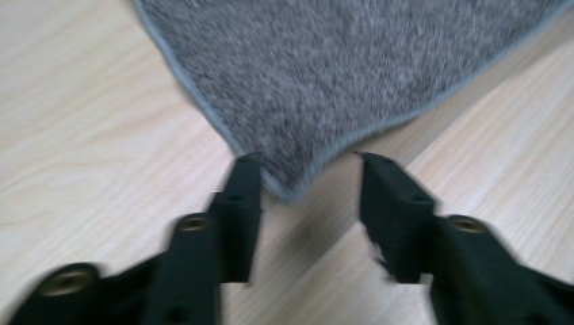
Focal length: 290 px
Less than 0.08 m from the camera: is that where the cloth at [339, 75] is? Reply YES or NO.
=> NO
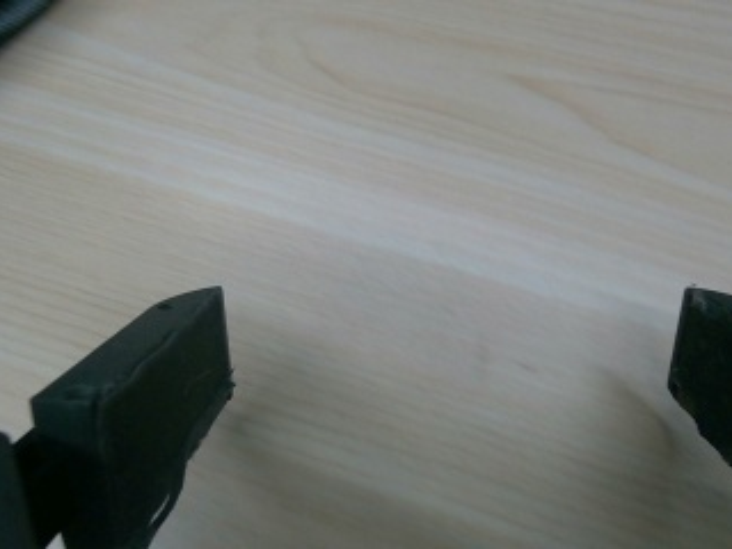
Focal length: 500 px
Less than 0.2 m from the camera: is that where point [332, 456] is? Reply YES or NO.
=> YES
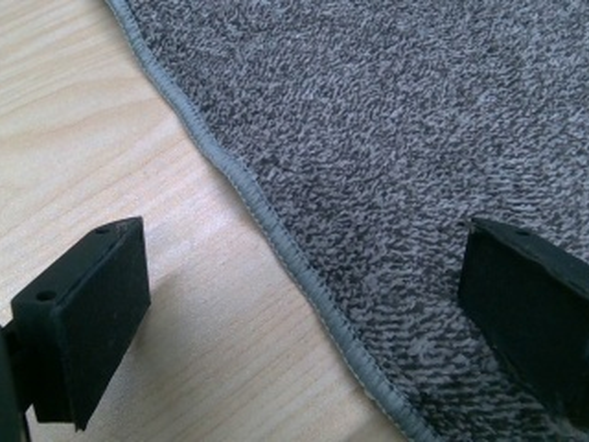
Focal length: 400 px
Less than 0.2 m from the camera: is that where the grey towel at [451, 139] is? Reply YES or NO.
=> YES
